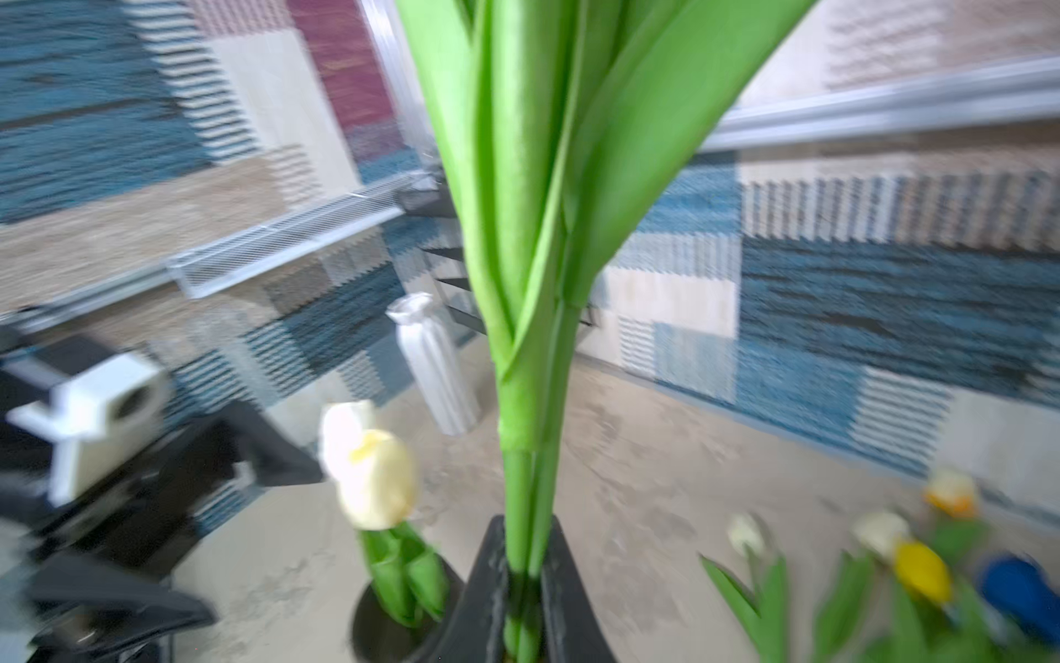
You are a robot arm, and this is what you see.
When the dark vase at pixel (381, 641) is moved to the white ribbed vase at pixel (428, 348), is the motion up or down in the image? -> up
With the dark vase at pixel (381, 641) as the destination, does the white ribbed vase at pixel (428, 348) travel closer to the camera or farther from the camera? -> closer
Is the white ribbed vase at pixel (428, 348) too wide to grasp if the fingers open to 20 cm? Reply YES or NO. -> NO
